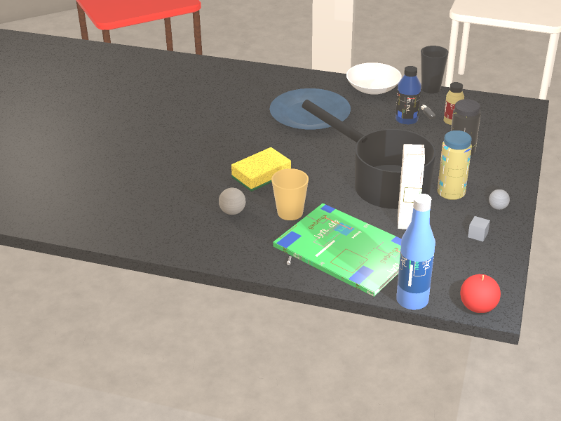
Could you estimate how far the bowl at column 374, row 78 is from the camera? Use a full sentence.
The photo places the bowl at column 374, row 78 at a depth of 2.38 metres.

Identify the one closer to the camera: the book at column 344, row 248 or the cup at column 433, row 68. Use a full sentence.
Of the cup at column 433, row 68 and the book at column 344, row 248, the one nearer the lens is the book.

what depth is the jar at column 454, row 165 at
Use a full sentence.
Relative to the camera, the jar at column 454, row 165 sits at a depth of 1.89 metres.

